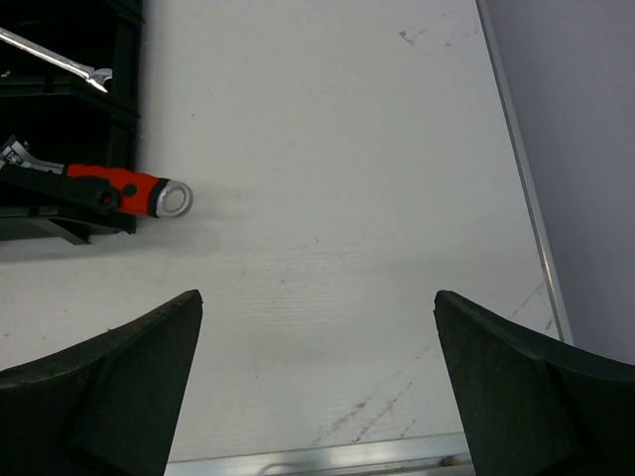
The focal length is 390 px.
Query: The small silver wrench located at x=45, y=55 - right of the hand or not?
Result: Nope.
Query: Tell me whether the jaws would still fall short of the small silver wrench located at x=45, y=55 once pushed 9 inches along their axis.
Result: Yep.
